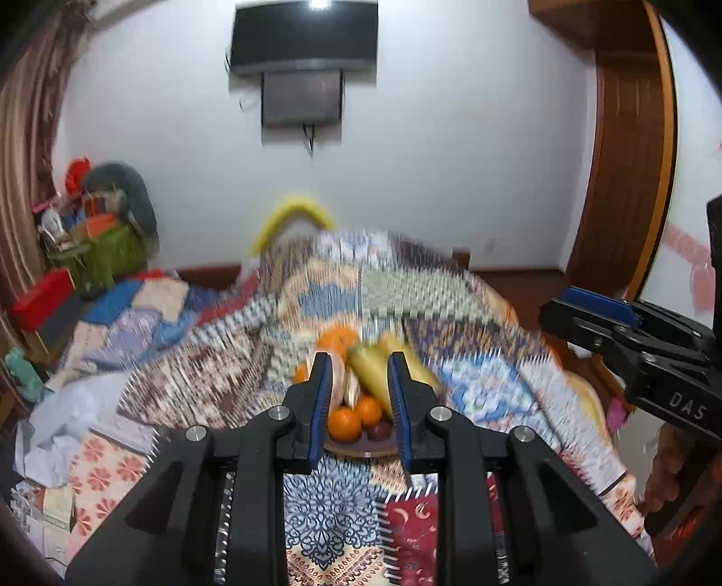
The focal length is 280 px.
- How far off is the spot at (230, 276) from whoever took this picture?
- Roughly 0.88 metres from the viewpoint.
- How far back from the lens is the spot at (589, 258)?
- 1.58 metres, roughly.
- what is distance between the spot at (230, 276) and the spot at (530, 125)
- I get 1.90 metres.
